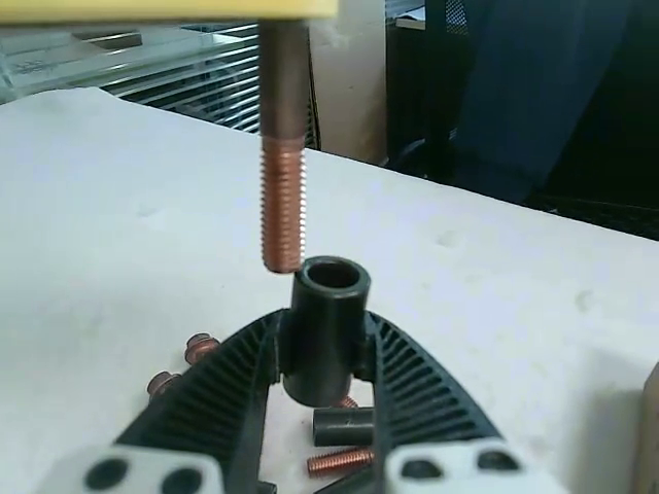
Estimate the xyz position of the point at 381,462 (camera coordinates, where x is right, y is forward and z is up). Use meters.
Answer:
(0.007, 0.077, -0.036)

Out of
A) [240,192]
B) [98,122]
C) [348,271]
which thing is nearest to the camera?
[348,271]

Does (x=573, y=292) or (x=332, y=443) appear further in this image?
(x=573, y=292)

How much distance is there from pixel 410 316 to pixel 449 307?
28 mm

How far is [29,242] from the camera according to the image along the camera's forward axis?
36.5 cm

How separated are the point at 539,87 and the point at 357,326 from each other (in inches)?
20.48

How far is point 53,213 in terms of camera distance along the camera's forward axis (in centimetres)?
40.4

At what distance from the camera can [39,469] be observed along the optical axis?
0.207 m

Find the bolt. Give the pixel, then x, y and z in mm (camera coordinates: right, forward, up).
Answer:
(282, 196), at (-12, 98, 11)

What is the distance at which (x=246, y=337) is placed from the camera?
0.115 meters

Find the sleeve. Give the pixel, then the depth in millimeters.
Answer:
(327, 292), 114 millimeters

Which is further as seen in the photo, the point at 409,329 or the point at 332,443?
the point at 409,329

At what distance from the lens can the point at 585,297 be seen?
31.0cm

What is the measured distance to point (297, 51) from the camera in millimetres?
87

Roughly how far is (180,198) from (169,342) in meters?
0.193

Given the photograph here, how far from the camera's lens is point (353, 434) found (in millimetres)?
213

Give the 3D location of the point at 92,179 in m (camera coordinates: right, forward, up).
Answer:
(-0.244, 0.457, 0.067)

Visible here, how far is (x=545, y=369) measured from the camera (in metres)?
0.262

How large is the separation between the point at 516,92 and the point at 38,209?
518 mm
